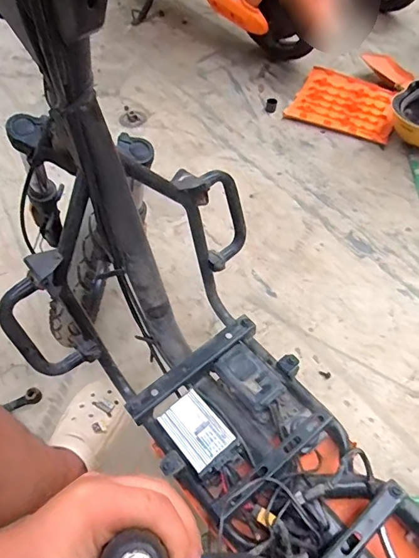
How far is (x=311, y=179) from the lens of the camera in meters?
1.24

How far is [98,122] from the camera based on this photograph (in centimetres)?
43.0

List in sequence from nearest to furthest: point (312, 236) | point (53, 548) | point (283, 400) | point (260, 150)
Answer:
point (53, 548), point (283, 400), point (312, 236), point (260, 150)

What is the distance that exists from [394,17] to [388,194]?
3.380 ft

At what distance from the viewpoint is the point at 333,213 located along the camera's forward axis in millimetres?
1161

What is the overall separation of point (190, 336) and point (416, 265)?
59.5 cm

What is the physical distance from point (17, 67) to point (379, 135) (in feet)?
4.15

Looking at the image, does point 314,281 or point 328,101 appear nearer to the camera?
point 314,281

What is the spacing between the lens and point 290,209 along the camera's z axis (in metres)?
1.17

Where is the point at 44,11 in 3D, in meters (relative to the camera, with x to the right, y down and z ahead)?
(-0.120, -0.195, 0.311)

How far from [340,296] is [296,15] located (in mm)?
1001

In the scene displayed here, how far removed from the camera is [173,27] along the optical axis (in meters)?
1.65

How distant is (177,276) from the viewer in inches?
40.61

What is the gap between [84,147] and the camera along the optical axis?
438 millimetres

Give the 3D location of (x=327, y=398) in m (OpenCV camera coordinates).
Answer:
(0.246, 0.250, 0.891)

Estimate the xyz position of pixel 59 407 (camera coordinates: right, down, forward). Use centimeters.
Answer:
(-30.9, 26.5, 87.9)

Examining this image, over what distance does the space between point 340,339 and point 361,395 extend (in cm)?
13.0

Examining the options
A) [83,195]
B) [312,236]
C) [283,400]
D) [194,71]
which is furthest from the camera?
[194,71]

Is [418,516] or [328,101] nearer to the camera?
[418,516]

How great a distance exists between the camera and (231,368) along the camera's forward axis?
0.64 metres

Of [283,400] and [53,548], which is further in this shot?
[283,400]

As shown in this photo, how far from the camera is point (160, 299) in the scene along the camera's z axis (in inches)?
23.29

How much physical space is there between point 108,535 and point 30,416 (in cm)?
71.4
